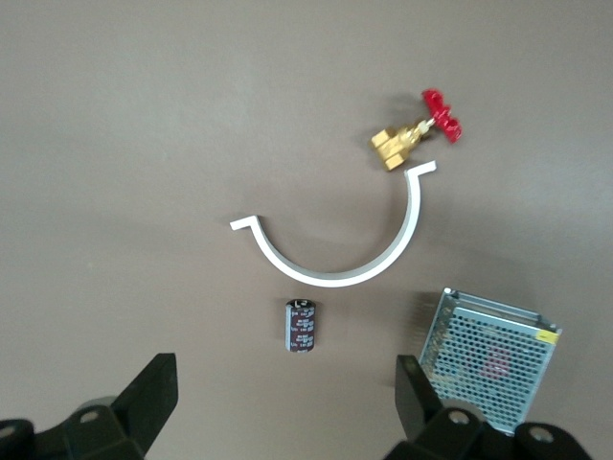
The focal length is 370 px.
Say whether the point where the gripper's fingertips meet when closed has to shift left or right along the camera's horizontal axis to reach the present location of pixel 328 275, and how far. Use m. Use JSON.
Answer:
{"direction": "right", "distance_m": 0.029}

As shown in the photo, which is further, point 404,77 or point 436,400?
point 404,77

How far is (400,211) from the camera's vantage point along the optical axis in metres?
0.366

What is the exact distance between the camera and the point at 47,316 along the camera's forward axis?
1.339 feet

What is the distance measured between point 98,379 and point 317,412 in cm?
25.1

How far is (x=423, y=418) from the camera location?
0.375 feet

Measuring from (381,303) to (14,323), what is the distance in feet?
1.333

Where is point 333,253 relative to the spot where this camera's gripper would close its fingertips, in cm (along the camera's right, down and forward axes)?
(3.5, -4.3, 21.3)

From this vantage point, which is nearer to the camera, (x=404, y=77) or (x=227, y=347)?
(x=404, y=77)

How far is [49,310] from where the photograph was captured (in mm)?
407

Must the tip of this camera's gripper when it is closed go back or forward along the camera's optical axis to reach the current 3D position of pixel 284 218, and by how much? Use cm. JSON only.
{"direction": "forward", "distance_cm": 21.0}

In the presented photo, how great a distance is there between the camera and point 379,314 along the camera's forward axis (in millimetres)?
386

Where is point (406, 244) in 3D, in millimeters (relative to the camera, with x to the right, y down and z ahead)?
(97, 11, 371)

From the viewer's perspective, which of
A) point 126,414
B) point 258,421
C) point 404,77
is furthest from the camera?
point 258,421

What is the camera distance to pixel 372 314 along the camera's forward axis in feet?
1.267

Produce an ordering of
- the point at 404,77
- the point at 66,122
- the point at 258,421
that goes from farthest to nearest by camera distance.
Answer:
the point at 258,421, the point at 66,122, the point at 404,77

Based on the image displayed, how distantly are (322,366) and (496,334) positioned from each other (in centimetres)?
17.7

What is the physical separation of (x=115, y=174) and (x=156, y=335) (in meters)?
0.177

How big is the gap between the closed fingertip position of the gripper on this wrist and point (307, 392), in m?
0.266

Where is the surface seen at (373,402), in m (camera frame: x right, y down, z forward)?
(0.069, 0.184, 0.403)

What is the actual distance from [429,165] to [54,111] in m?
0.371

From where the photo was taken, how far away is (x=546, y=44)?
333 mm

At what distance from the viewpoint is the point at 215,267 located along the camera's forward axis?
387 mm

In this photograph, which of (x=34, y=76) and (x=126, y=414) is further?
(x=34, y=76)

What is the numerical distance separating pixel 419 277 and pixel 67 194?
1.223ft

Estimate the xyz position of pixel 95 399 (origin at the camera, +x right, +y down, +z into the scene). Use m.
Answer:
(-0.245, 0.188, 0.420)

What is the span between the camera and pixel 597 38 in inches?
12.99
